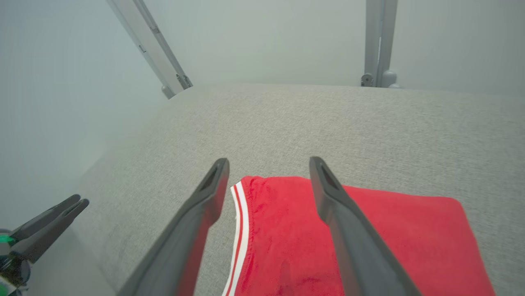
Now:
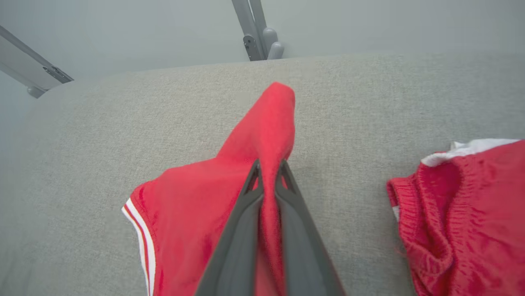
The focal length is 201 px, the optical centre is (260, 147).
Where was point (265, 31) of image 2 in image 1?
[386, 73]
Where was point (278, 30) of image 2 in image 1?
[398, 73]
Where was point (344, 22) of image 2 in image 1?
[475, 74]
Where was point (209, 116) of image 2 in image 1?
[367, 120]
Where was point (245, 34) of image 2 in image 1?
[365, 73]
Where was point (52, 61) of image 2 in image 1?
[186, 71]
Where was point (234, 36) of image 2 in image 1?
[353, 73]
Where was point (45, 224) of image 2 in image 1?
[197, 176]
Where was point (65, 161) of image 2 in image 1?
[219, 134]
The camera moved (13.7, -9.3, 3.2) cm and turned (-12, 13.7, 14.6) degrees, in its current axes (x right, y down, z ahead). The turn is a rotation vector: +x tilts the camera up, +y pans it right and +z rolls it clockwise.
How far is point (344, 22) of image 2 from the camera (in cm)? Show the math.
Match in image 1: (475, 74)
Lens distortion: too large to triangulate
Depth ≈ 48.0 cm
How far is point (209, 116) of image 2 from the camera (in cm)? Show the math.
Match in image 1: (367, 120)
Lens distortion: small
Without the rotation = (367, 120) rotated by (12, -13.7, -14.6) degrees = (301, 60)
Disparity in x = 301 − 209 = 92 px
Pixels from centre = 301 − 260 = 41 px
Depth = (focal length × move right − pixels from centre × move ahead) / disparity = (201 × 13.7 − 41 × 3.2) / 92 = (2753.7 − 131.2) / 92 = 2622.5 / 92 = 28.5 cm
